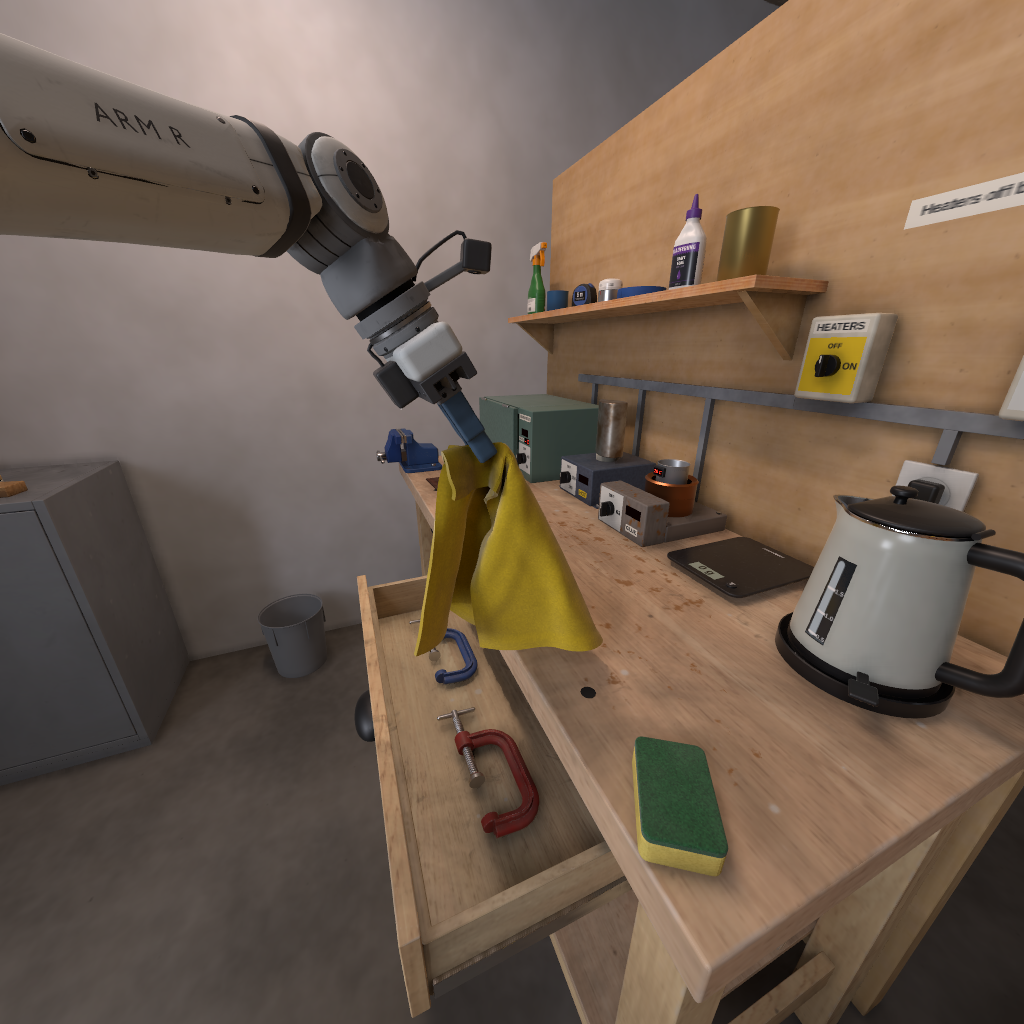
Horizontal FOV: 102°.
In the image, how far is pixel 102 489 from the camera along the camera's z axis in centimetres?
135.2

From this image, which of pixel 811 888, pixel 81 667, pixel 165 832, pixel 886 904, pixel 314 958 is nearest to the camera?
pixel 811 888

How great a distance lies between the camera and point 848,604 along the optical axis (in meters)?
0.481

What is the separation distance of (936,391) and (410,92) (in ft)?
5.944

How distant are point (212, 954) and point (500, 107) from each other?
266.4 centimetres

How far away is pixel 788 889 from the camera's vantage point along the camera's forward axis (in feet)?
1.051

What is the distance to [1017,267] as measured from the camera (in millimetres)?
510

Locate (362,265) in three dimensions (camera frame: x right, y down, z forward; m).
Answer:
(-0.110, -0.182, 0.304)

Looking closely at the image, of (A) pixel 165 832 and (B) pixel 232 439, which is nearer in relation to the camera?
(A) pixel 165 832

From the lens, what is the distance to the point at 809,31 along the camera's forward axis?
677 millimetres

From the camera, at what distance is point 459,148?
1541 millimetres

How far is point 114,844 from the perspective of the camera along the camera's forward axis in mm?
1137

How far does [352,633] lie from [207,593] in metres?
0.619

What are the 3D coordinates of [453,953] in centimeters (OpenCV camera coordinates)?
(-5.3, 39.8, 37.2)

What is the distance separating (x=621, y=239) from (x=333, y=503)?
1462 mm

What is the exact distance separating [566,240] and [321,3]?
1.021m

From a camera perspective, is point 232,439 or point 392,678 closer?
point 392,678

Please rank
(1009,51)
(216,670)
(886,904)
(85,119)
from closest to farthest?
(85,119) < (1009,51) < (886,904) < (216,670)

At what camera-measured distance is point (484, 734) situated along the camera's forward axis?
607 millimetres

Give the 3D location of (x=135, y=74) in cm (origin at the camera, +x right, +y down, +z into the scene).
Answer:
(-108.6, -126.2, 119.0)

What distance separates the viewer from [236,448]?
1599 mm

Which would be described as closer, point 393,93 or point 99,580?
point 99,580

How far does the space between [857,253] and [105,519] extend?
204.4 centimetres
